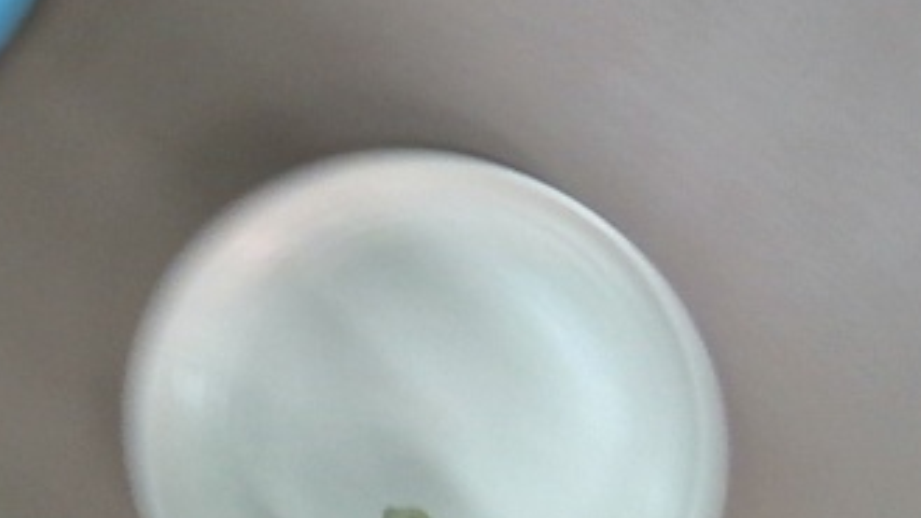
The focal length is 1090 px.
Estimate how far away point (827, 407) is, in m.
0.375
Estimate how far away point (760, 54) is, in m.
0.360
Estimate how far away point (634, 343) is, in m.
0.365
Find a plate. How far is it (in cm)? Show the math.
Location: (398, 326)
Endpoints: (130, 380), (724, 453)
Size in pixels = sqrt((724 - 130)^2 + (453 - 380)^2) = 598 px
Real size ≈ 20.3 cm
Depth = focal length * real size / size in pixels = 1090 * 20.3 / 598 = 37.0 cm
